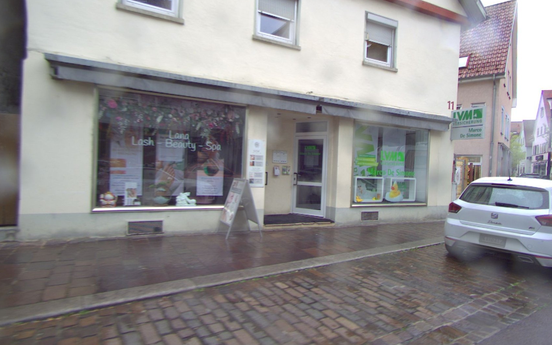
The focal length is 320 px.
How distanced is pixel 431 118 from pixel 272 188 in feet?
16.1

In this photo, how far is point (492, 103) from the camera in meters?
17.4

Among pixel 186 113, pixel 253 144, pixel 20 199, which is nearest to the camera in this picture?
pixel 20 199

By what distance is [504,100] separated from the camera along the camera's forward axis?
21109 mm

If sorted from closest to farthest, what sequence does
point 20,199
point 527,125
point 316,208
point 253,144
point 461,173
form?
point 20,199 < point 253,144 < point 316,208 < point 461,173 < point 527,125

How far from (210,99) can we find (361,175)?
4.35 m

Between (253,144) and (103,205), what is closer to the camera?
(103,205)

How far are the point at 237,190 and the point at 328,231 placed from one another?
8.94 feet

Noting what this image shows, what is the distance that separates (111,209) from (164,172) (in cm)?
134

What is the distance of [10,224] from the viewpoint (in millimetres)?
5320

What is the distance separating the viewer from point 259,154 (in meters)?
7.07

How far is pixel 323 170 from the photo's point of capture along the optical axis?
8.29 m

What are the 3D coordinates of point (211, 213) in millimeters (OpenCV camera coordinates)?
(-1337, 812, 6695)

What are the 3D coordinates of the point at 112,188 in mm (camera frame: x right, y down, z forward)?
(-3292, 313, 6488)

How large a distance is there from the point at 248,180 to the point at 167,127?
79.9 inches

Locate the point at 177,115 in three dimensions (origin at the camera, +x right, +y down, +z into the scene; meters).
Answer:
(-1.99, -1.11, 6.50)

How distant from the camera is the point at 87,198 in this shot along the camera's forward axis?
5702 millimetres

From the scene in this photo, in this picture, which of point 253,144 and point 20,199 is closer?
point 20,199

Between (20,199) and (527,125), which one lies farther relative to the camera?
(527,125)

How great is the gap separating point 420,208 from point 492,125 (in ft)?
38.0

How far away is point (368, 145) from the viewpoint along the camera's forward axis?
901 cm

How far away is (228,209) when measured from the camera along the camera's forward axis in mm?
6367

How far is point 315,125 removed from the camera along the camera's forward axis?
10.2 m
